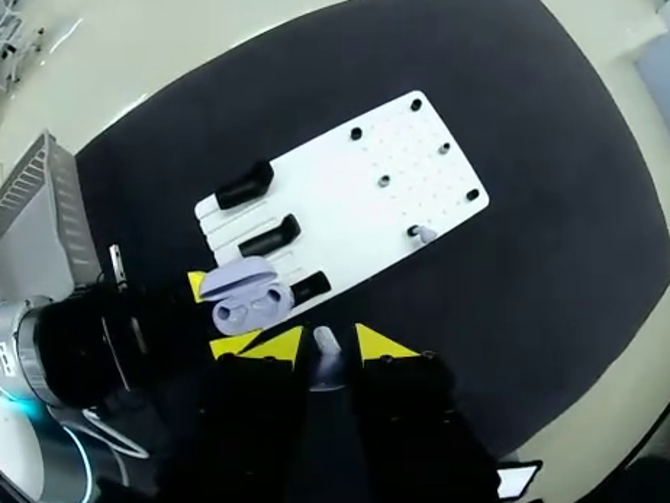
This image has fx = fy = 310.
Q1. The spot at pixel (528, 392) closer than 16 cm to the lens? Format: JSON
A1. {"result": false}

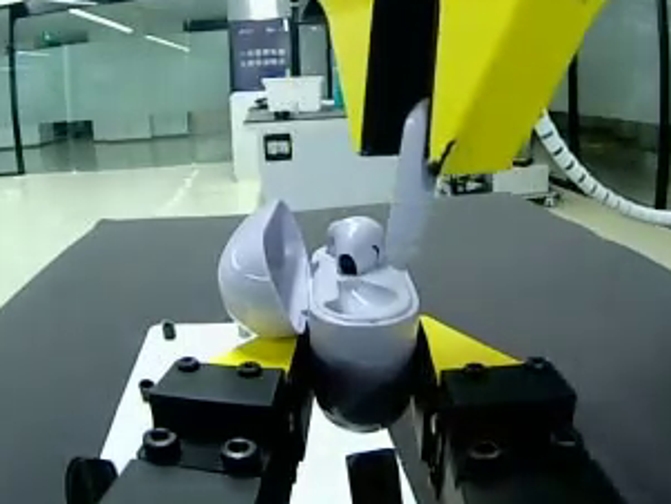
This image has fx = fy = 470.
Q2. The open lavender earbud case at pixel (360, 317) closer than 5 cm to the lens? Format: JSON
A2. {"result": false}

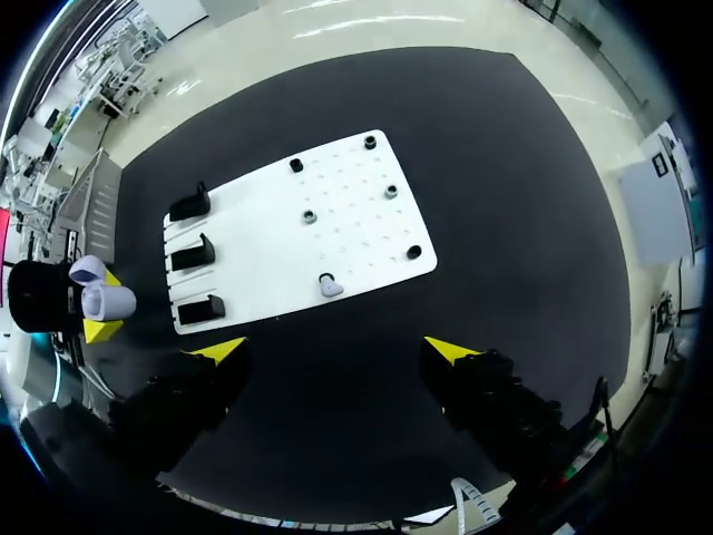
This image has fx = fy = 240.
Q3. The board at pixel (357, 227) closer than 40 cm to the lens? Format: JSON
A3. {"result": true}

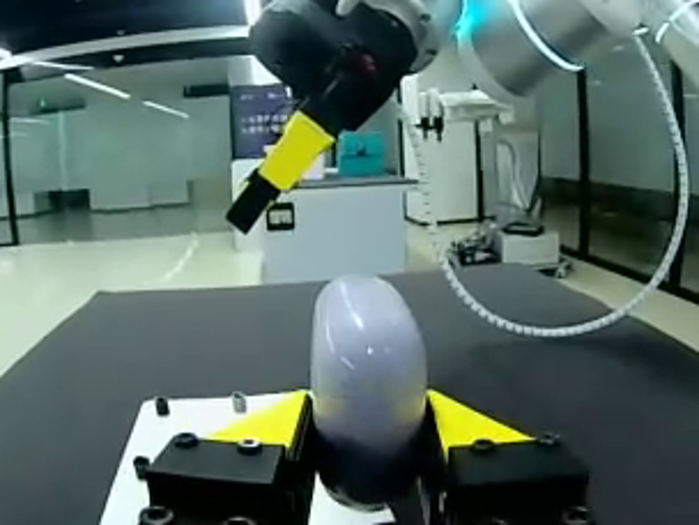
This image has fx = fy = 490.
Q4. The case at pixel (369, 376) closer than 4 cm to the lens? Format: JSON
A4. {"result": false}

